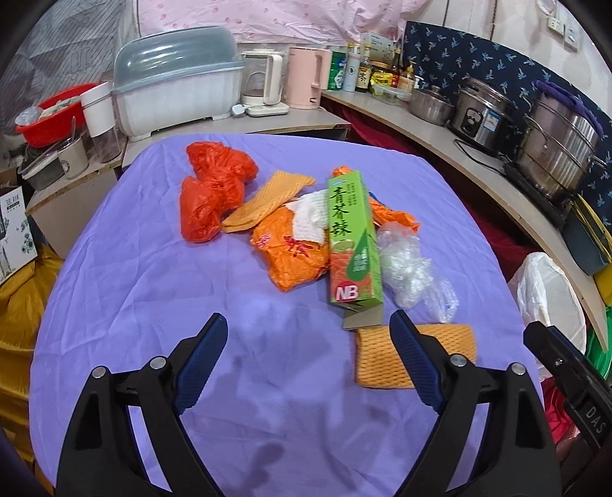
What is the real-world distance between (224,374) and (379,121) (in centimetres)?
75.2

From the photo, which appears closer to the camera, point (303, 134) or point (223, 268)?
point (223, 268)

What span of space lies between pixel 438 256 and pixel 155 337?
1.162ft

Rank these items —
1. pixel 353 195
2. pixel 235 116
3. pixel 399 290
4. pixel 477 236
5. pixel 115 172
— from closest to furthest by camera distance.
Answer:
1. pixel 399 290
2. pixel 353 195
3. pixel 477 236
4. pixel 115 172
5. pixel 235 116

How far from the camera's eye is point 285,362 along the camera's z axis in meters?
0.181

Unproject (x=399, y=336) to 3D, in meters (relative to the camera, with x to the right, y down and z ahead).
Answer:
(0.043, 0.041, 0.099)

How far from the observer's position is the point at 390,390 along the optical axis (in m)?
0.173

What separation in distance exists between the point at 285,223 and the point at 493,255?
367mm

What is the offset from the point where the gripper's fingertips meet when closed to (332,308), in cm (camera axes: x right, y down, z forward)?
(2.4, 2.3, 9.0)

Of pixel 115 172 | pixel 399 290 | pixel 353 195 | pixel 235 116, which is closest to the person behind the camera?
pixel 399 290

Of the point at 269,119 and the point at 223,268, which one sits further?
the point at 269,119

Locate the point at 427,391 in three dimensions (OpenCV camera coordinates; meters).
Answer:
(0.043, 0.051, 0.065)

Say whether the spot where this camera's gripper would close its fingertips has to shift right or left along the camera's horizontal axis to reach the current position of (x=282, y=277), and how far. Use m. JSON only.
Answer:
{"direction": "left", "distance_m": 0.022}

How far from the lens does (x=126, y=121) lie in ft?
1.376

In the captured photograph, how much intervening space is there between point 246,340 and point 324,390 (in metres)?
0.079

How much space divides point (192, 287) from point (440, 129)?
0.932 metres

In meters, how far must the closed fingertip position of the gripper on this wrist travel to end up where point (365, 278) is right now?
0.086

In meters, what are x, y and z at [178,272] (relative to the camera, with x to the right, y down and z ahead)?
(-0.135, 0.025, 0.220)

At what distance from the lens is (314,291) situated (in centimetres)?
23.1

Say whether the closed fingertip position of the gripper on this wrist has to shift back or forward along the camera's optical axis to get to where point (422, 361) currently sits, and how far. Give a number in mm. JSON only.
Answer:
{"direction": "back", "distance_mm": 56}

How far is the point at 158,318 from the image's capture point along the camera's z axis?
18.4 cm

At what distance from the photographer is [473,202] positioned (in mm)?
556

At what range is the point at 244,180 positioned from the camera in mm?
289

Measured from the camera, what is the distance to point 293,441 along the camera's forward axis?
13.7cm

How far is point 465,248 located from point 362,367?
27.2 centimetres

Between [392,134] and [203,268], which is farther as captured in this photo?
[392,134]

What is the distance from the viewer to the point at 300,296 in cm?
22.4
